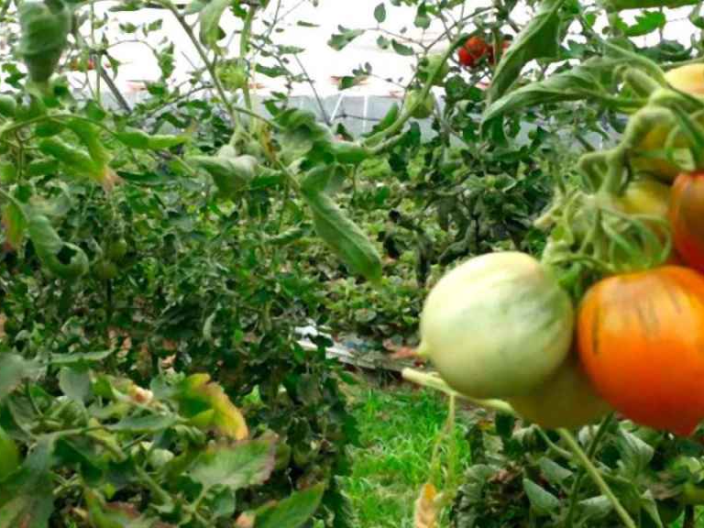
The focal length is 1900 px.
Does the unripe green tomato at (498, 325) fit in 40 millimetres of space side to side? Write 1 for yes and 0 for no. 0
Along the viewing direction, how far away is the unripe green tomato at (498, 325)? Measure in mm. 746 millimetres
Distance from the unripe green tomato at (498, 325) to the ripe orange tomato at (662, 346)? Measure in mm. 64 millimetres
